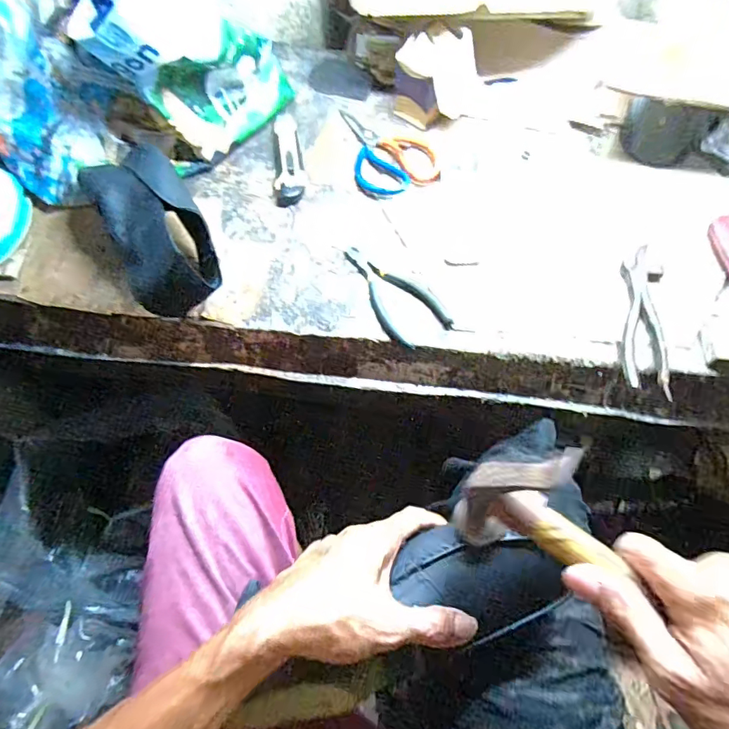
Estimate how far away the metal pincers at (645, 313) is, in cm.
51.2
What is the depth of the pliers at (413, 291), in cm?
54.0
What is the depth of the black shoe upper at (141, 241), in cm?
53.9
